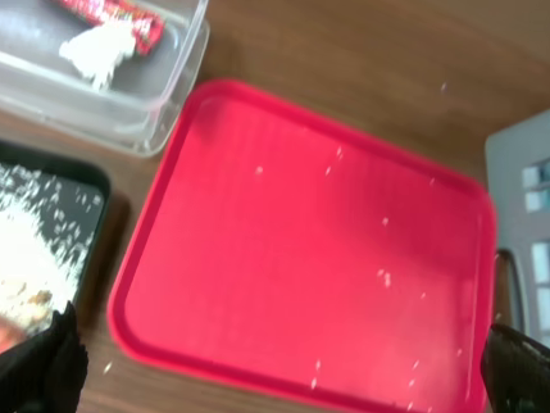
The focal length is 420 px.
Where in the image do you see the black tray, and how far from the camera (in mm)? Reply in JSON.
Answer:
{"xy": [66, 177], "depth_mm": 395}

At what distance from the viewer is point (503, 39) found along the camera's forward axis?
64.5 cm

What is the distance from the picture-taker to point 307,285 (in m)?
0.439

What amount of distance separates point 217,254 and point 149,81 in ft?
0.663

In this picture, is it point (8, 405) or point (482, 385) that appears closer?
point (8, 405)

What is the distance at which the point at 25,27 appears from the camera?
0.430 metres

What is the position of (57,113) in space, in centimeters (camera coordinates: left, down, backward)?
(21.0, -9.0, -40.3)

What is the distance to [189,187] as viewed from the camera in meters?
0.432

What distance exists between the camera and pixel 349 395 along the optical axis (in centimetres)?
41.9

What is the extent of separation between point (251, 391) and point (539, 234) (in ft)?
1.204

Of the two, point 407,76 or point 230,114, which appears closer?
point 230,114

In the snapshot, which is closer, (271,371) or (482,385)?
(271,371)

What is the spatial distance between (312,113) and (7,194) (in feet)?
1.050

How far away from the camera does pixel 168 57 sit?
18.32 inches

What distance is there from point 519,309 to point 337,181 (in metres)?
0.264

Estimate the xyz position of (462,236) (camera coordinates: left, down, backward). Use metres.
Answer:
(-0.235, 0.038, -0.516)

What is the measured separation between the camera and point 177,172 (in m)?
0.433

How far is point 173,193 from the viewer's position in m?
0.426
